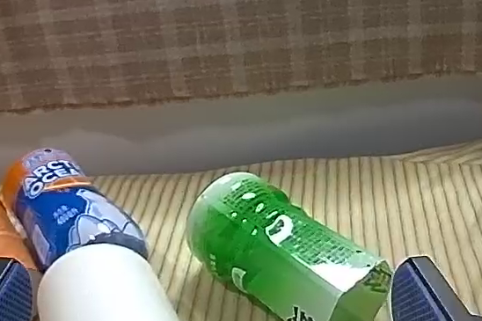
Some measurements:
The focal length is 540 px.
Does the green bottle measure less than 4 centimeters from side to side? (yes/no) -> no
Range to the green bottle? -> Its depth is about 25.6 centimeters.
